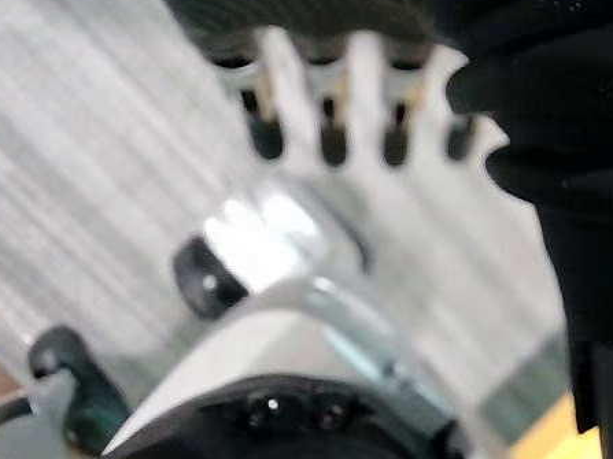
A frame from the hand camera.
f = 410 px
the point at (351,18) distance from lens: 0.142 m
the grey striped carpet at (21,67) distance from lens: 0.568 m
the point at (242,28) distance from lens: 0.146 m
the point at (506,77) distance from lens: 0.076 m
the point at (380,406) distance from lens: 0.134 m
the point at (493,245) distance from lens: 0.594 m
